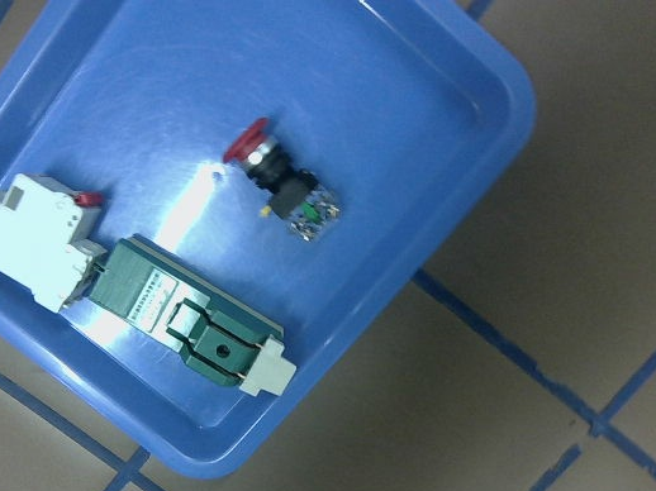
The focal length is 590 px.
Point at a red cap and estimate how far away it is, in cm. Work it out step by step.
Location: (252, 138)
Opposite edges: (226, 162), (268, 121)
Apparent size = √((268 − 226)² + (162 − 121)²) = 59 px
Physical size ≈ 3.4 cm
Distance from the camera = focal length × physical size ÷ apparent size = 590 × 3.4 ÷ 59 = 34.0 cm
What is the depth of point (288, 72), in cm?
34.5
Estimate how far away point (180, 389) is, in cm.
39.3
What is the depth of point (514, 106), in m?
0.328
